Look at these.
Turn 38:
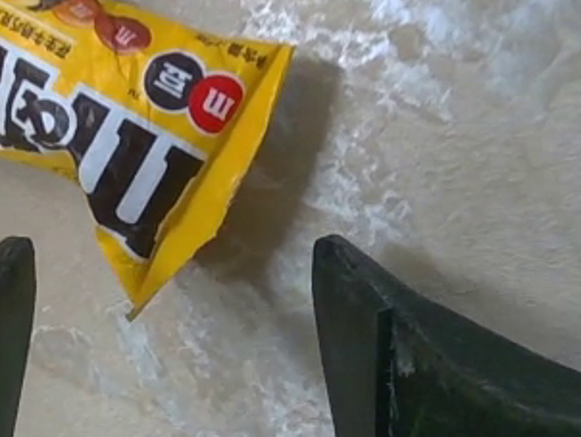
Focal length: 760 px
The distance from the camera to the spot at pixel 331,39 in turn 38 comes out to 7 inches.
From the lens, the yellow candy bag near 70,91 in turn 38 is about 6 inches away.
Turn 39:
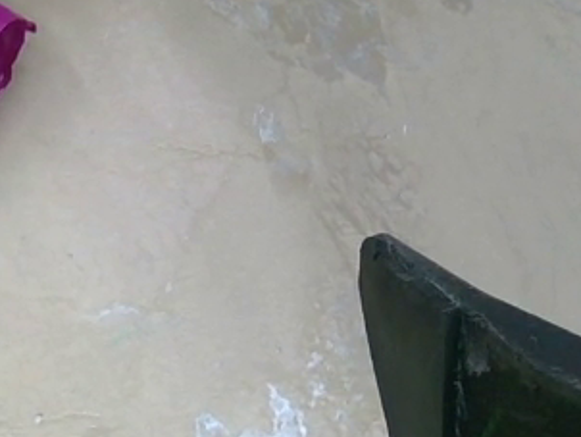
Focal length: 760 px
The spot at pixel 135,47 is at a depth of 17 inches.
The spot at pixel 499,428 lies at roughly 4 inches from the camera.
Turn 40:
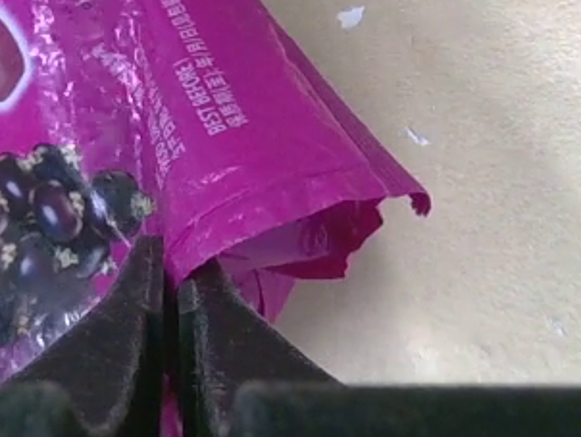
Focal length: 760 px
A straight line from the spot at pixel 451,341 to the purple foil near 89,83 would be 4 inches long.
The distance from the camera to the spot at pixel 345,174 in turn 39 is 17 inches.
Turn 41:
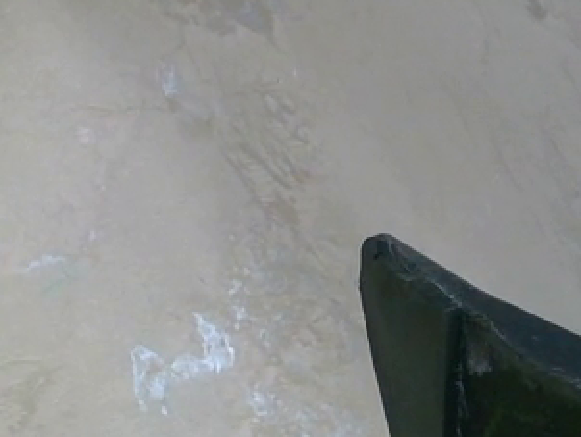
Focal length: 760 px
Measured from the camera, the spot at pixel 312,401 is 16 inches away.
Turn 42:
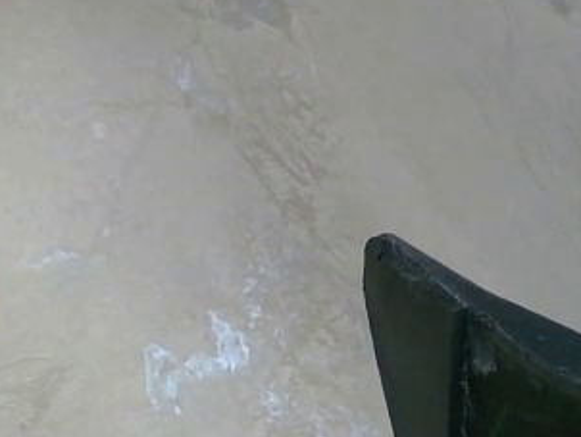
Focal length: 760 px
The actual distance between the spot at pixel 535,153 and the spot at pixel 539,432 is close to 18 inches.
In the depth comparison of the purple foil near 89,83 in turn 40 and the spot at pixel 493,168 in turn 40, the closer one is the purple foil near 89,83 in turn 40.
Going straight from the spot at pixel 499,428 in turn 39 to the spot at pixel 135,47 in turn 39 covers 14 inches.
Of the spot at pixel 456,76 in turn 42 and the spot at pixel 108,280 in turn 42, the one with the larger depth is the spot at pixel 456,76 in turn 42.
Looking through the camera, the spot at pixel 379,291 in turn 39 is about 6 inches away.
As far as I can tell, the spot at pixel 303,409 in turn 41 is 16 inches from the camera.
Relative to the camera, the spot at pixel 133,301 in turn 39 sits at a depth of 15 inches.
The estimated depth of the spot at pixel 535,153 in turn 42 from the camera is 20 inches.
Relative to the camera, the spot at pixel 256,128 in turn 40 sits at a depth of 5 inches.
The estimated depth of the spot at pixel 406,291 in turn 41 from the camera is 5 inches.
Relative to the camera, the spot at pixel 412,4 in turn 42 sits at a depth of 20 inches.
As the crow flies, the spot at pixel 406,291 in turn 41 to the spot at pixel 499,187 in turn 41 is 16 inches.
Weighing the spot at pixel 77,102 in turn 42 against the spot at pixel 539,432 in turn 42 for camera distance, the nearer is the spot at pixel 539,432 in turn 42.
